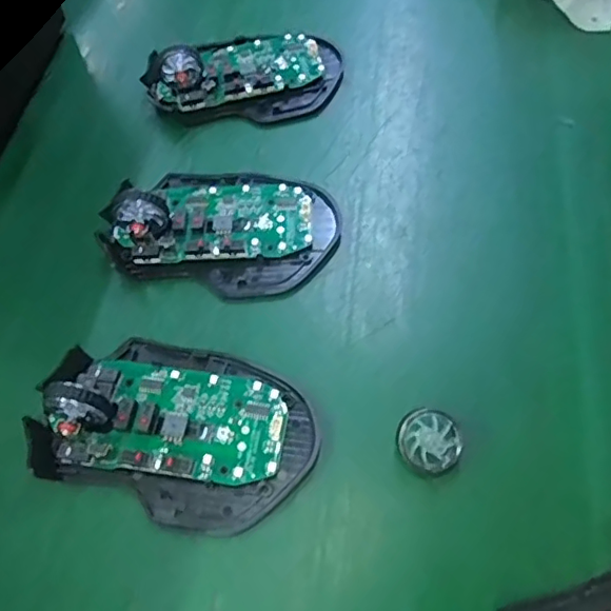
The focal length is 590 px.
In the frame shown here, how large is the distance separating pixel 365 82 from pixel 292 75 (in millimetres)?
46

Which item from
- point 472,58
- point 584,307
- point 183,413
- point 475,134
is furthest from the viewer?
point 472,58

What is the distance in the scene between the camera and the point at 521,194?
312 millimetres

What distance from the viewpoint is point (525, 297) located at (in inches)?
10.98

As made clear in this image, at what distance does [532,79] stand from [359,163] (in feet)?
0.403

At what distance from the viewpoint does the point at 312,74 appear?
1.165 ft

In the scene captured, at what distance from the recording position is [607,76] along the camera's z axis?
1.177ft

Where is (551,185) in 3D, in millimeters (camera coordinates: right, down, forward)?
(131, -64, 316)

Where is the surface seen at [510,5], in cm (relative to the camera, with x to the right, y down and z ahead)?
(13.3, -19.4, 38.3)

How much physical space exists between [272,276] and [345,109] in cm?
12.8

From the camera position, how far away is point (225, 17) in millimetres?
419

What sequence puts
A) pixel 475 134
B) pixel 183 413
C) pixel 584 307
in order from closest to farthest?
pixel 183 413
pixel 584 307
pixel 475 134

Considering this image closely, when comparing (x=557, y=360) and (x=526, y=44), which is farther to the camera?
(x=526, y=44)

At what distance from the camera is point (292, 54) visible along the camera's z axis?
365mm

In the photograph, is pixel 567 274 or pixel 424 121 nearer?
pixel 567 274

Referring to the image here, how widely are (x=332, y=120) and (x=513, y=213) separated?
0.387 ft

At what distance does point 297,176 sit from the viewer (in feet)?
1.068

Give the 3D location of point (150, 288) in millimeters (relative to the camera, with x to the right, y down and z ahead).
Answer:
(-77, -9, 296)

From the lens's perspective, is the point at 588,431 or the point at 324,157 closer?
the point at 588,431

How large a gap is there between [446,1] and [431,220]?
0.183m

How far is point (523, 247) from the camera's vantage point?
11.60 inches

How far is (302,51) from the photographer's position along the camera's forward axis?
36.5 cm

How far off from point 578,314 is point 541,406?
0.049m
